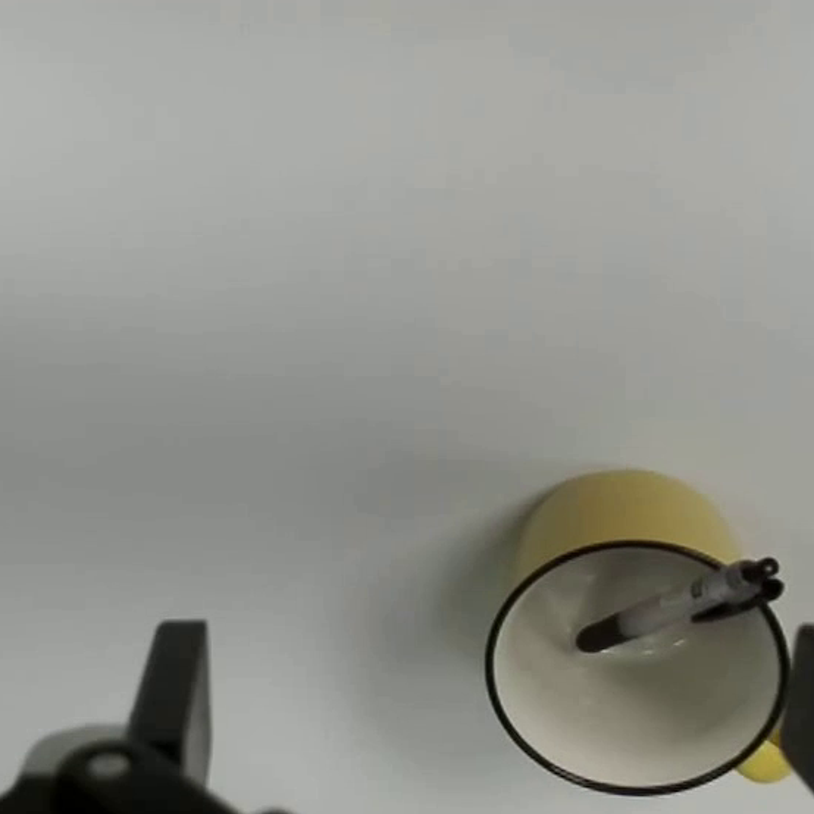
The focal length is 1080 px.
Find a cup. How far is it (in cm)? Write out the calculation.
Pixel: (645, 717)
Endpoints: (638, 470), (638, 794)
Apparent size = 794 − 470 = 324 px
Real size ≈ 11.8 cm
Depth = focal length × real size ÷ apparent size = 1080 × 11.8 ÷ 324 = 39.3 cm
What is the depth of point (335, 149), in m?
0.390
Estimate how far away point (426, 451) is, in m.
0.431
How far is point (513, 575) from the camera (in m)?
0.387
